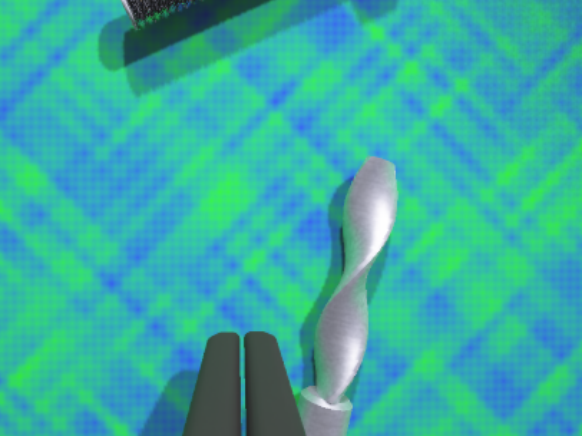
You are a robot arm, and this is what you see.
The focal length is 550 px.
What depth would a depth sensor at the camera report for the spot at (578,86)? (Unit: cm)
13.0
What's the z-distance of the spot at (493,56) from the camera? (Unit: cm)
12.8
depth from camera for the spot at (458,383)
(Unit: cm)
12.9
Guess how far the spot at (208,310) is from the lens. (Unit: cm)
12.2
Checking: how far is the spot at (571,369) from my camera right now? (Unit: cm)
13.2
